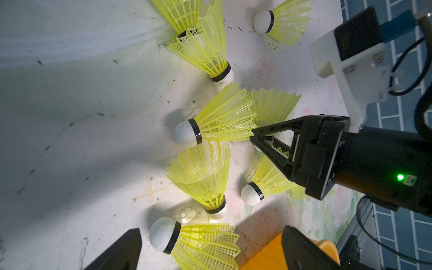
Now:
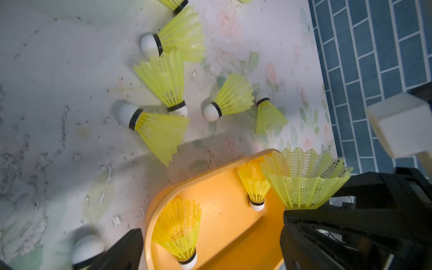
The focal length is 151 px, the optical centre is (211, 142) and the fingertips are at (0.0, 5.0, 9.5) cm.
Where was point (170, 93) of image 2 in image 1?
[209, 193]
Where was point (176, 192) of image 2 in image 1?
out of view
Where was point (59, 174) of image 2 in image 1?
out of view
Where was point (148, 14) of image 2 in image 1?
[182, 86]
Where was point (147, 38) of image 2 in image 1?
[182, 126]
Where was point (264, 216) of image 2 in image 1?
out of view
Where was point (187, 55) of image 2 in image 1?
[230, 136]
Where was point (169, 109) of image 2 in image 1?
[208, 211]
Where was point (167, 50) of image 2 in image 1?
[207, 135]
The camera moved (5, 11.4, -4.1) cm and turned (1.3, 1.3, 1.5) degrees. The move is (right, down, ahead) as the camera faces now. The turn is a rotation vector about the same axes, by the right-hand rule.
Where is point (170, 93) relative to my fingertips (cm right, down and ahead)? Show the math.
Match in image 1: (209, 193)
Lens distortion: small
Without the rotation = (209, 193) rotated by (-1.3, -1.3, -1.5) degrees = (207, 197)
Parallax in y = 197 − 93 = 104 px
Pixels from centre = 197 − 142 = 55 px
Depth = (focal length × move down − pixels from centre × move ahead) ÷ parallax = (151 × 11.4 − 55 × (-4.1)) ÷ 104 = (1721.4 − (-225.5)) ÷ 104 = 1946.9 ÷ 104 = 18.7 cm
Right of the camera ≈ -5.1 cm
Down from the camera ≈ -5.8 cm
From the fingertips = (right, down, depth) − fingertips = (-5.1, -5.8, 18.7) − (0.0, 5.0, 9.5) = (-5.1, -10.8, 9.2) cm
Between the fingers? no
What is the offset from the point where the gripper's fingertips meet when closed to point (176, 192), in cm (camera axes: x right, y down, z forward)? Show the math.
Match in image 1: out of view, so can't triangulate
Estimated depth ≈ 15.2 cm
Right of the camera ≈ -3.5 cm
Down from the camera ≈ 4.7 cm
From the fingertips = (right, down, depth) − fingertips = (-3.5, 4.7, 15.2) − (0.0, 5.0, 9.5) = (-3.5, -0.3, 5.7) cm
Between the fingers? no
